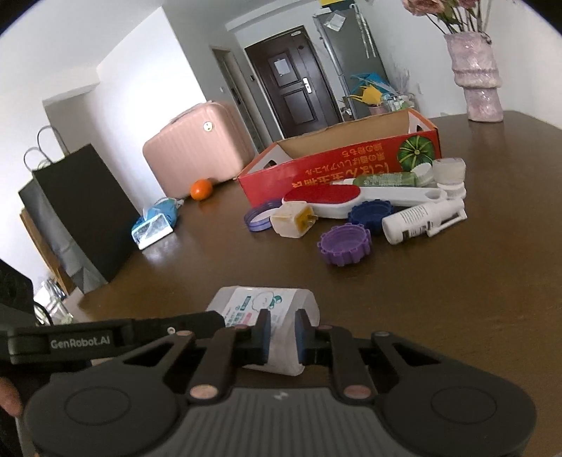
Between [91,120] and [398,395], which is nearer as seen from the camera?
[398,395]

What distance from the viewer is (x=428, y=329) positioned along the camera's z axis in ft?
0.537

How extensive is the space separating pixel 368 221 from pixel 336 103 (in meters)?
4.764

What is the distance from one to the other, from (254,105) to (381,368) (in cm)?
449.3

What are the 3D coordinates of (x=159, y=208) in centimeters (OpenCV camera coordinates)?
(-31.1, -11.6, 60.4)

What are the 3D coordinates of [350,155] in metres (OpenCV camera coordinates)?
(0.097, -0.142, 0.350)

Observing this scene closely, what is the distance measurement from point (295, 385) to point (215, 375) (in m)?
0.125

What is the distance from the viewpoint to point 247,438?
0.041 metres

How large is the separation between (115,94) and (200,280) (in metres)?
3.729

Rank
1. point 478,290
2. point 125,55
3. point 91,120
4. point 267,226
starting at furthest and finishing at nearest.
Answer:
point 91,120, point 125,55, point 267,226, point 478,290

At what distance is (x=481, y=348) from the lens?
0.427 feet

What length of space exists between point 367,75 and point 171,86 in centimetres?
219.1

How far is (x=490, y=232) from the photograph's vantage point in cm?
20.2

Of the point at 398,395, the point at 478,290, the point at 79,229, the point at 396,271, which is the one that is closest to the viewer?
the point at 398,395

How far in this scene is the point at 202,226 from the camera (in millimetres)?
525

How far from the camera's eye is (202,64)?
2.473 metres

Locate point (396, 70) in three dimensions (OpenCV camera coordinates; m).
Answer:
(1.071, -1.716, 1.831)

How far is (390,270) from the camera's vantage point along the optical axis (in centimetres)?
22.7

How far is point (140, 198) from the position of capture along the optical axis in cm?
346.4

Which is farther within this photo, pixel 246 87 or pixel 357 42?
pixel 246 87

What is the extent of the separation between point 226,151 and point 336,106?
436.2cm

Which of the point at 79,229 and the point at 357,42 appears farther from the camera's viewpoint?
the point at 357,42

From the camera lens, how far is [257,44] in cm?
362.6
